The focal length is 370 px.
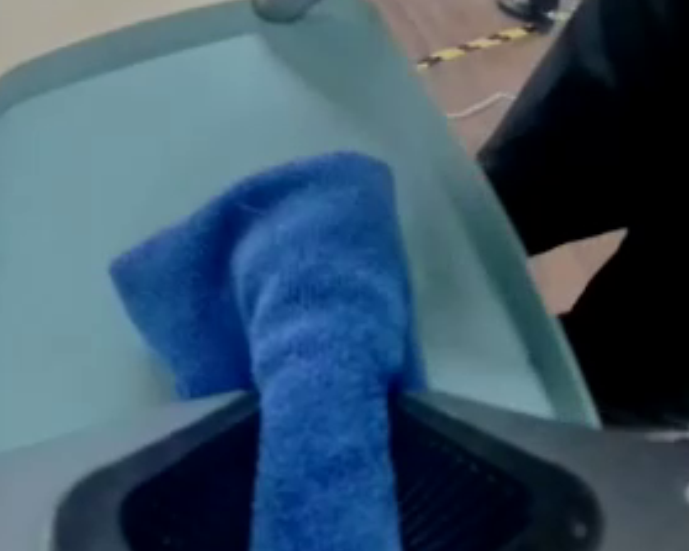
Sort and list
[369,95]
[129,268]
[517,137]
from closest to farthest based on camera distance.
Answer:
[129,268] → [369,95] → [517,137]

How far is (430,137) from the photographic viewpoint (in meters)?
0.158

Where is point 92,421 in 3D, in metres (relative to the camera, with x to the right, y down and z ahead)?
(-0.089, 0.056, 0.115)

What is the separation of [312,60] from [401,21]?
4.330 feet

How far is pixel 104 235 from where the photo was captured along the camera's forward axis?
13.5cm

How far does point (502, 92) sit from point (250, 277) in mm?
1316

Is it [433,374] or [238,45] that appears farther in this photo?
[238,45]

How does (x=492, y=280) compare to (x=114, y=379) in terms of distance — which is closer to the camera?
(x=114, y=379)

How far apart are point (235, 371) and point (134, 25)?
18.8 cm

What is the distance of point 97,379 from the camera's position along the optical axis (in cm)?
11.9

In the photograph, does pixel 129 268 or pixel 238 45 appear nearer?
pixel 129 268

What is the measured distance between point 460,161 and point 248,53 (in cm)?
12.2

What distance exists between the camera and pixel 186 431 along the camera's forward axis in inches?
2.90

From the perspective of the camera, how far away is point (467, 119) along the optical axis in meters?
1.077

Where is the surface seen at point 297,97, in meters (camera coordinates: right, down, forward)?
(-0.021, -0.084, 0.160)

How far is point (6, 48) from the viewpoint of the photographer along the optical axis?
16.5cm

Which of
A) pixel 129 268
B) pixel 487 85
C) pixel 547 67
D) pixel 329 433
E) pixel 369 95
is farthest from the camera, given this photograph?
pixel 487 85

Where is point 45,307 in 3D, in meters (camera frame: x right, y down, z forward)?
(-0.120, 0.017, 0.124)

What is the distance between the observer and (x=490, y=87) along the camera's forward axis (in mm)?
1125

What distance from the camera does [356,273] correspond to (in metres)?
0.104

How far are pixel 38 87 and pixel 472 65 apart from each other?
52.50 inches

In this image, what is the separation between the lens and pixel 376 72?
168 mm
